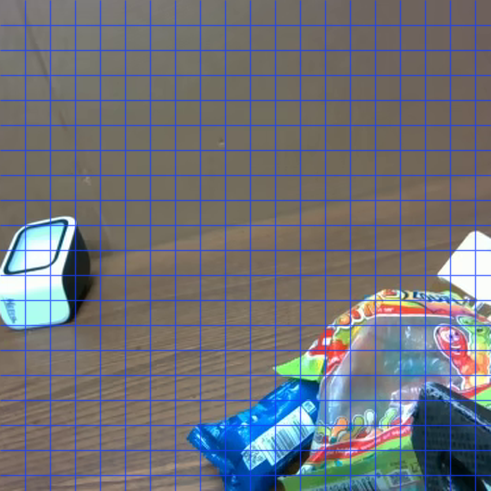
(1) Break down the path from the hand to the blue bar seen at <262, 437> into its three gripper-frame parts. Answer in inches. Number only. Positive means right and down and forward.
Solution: [+1.5, +5.5, +4.6]
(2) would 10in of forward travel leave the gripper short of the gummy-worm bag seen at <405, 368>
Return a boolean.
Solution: false
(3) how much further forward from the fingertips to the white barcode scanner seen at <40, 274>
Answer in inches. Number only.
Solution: 14.4
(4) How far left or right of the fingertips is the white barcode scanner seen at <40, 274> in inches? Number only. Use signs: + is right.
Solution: -7.0
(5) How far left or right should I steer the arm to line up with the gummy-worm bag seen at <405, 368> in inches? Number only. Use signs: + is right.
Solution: +4.4
